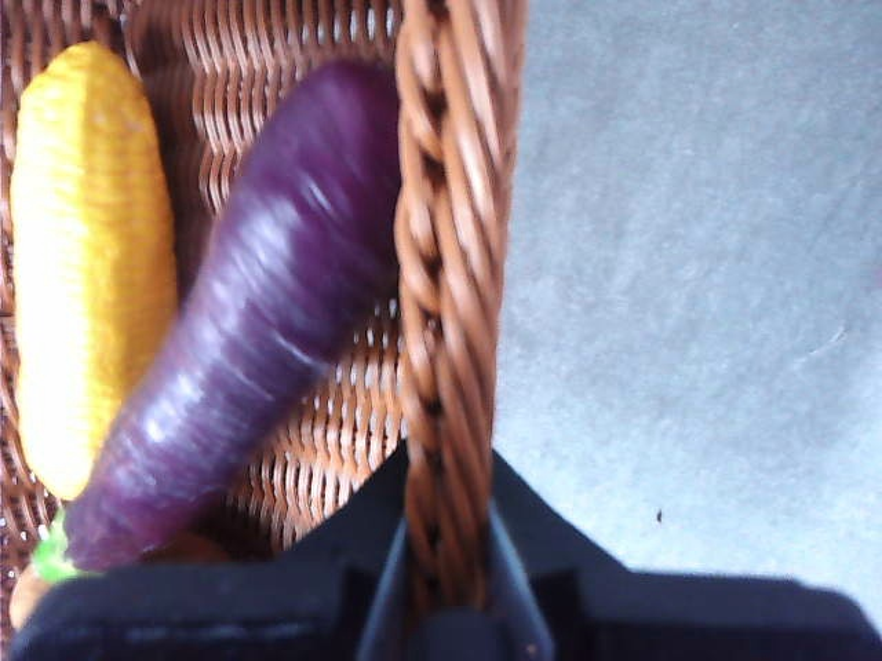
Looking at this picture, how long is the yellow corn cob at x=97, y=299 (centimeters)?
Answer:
12
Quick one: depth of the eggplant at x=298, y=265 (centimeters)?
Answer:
13
